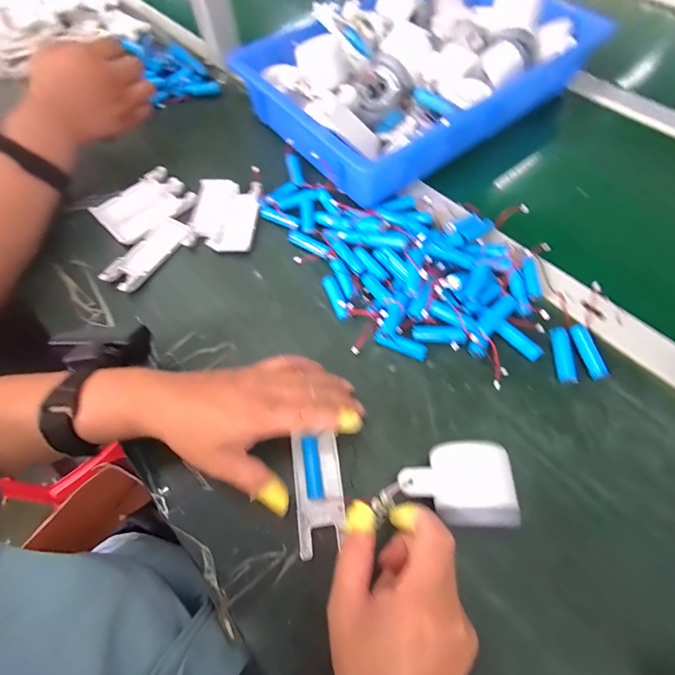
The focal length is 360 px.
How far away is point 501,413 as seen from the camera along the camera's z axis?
1.063 ft

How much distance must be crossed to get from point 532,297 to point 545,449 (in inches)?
5.92

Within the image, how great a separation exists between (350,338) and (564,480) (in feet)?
0.729

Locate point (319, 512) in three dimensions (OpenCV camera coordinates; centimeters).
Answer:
(-1.4, 14.4, 29.3)

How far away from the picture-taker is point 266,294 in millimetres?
396

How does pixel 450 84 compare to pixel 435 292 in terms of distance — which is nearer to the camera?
pixel 435 292

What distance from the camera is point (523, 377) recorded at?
0.338m

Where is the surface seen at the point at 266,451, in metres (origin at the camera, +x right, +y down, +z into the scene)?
(-0.063, 0.101, 0.315)

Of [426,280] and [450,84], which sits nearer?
[426,280]

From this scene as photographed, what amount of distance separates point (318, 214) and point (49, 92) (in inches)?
13.08

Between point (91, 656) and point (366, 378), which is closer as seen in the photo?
point (91, 656)

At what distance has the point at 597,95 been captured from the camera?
517mm

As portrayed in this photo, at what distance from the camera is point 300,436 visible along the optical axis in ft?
1.015

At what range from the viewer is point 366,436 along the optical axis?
32.0cm

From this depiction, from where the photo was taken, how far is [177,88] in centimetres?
53.4

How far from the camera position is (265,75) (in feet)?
1.504

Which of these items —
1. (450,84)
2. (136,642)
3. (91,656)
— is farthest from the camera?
(450,84)

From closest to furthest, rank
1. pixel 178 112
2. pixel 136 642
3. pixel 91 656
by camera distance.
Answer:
pixel 91 656 < pixel 136 642 < pixel 178 112

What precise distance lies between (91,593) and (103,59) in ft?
1.752

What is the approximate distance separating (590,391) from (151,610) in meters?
0.395

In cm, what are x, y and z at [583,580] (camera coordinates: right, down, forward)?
(19.0, 18.8, 27.5)

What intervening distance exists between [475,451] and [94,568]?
0.913ft

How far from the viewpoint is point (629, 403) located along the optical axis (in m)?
0.329
